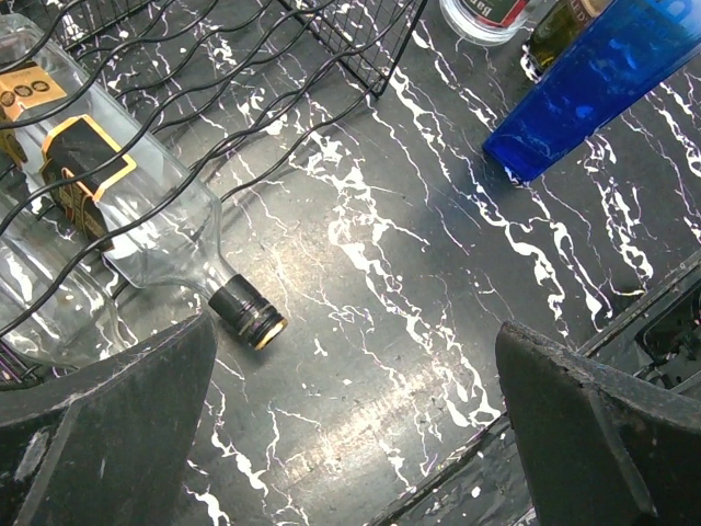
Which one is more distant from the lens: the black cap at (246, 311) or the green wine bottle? The green wine bottle.
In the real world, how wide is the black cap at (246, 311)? 1.1 in.
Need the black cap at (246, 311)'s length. 1.8 in.
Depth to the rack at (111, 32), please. 15.6 in.
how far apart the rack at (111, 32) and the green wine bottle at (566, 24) 16.4 in.
